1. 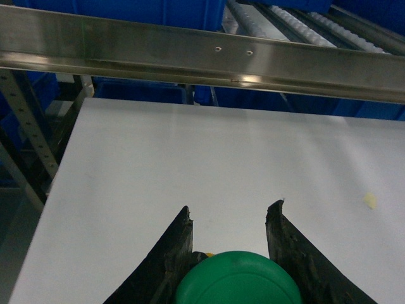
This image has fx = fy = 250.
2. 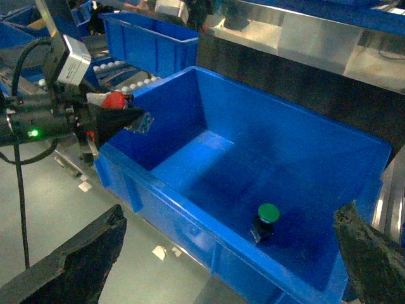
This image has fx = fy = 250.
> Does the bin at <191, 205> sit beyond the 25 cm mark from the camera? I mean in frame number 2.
Yep
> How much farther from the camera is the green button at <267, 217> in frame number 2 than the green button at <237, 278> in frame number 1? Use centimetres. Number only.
36.4
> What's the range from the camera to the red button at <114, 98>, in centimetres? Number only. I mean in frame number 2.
35.1
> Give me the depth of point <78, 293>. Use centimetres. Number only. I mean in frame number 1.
31.2
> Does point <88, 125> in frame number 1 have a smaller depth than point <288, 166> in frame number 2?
Yep
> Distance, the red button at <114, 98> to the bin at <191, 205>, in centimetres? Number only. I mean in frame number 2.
18.0
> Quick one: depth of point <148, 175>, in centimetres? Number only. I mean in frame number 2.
36.5
